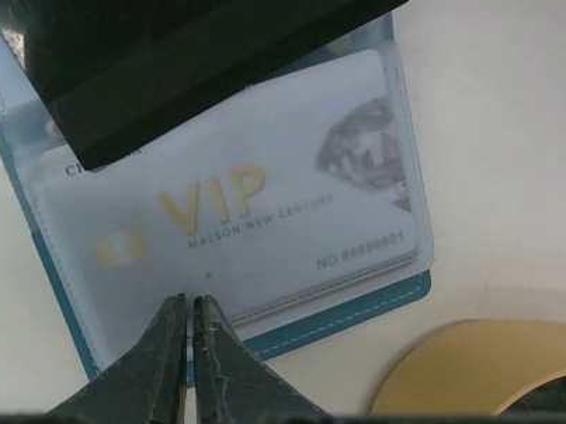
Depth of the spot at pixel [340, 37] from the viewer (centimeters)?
14.4 cm.
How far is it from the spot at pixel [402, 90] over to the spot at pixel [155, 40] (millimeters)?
Looks like 65 mm.
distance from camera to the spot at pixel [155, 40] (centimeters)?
Roughly 13.1 cm from the viewpoint.
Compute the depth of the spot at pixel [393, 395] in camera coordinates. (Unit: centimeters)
18.5 cm, roughly.
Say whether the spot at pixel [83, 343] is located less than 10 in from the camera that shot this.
yes
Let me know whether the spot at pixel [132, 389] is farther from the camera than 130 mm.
no
